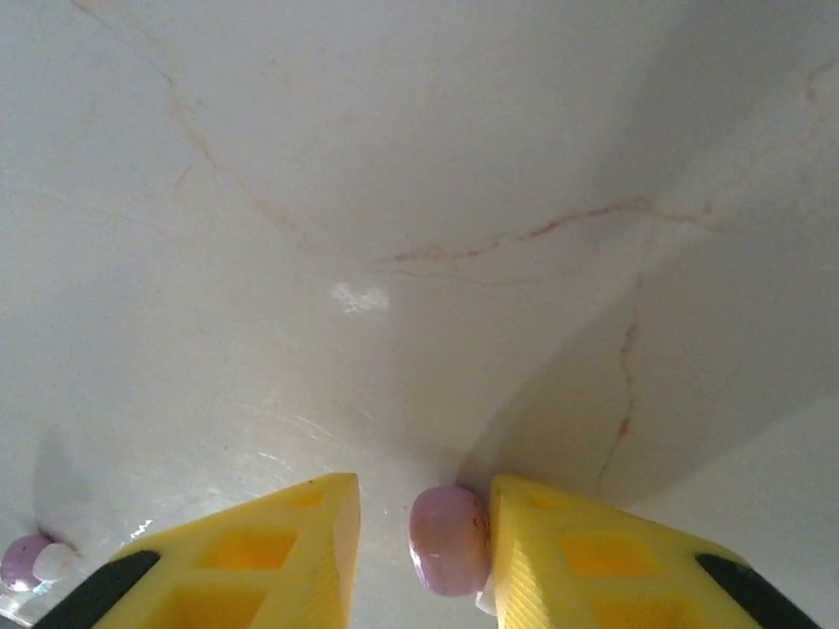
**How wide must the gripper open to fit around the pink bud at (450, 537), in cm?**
Around 1.4 cm across.

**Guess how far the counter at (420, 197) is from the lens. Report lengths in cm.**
Around 7.4 cm.

